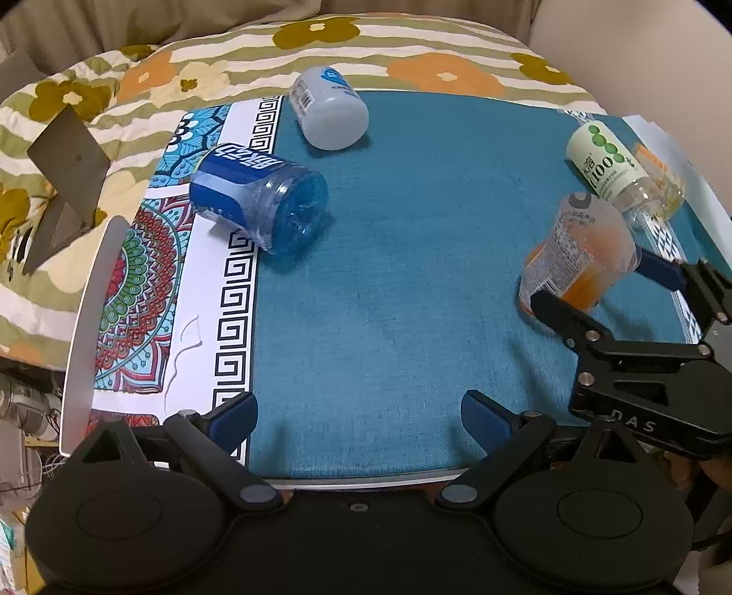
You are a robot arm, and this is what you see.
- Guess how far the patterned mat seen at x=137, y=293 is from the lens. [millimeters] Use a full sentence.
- The range from the camera to the patterned mat seen at x=137, y=293 is 231 mm.
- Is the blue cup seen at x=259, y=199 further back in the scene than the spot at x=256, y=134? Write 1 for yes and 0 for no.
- 0
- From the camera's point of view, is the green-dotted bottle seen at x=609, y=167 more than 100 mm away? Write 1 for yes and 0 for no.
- 1
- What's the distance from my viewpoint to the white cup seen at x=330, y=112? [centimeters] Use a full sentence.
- The distance from the camera to the white cup seen at x=330, y=112 is 25.1 cm.
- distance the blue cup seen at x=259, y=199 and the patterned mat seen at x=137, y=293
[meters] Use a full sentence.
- The straight-line distance between the blue cup seen at x=259, y=199 and the patterned mat seen at x=137, y=293 is 0.131 m.
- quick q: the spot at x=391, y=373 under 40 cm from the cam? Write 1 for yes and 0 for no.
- 1
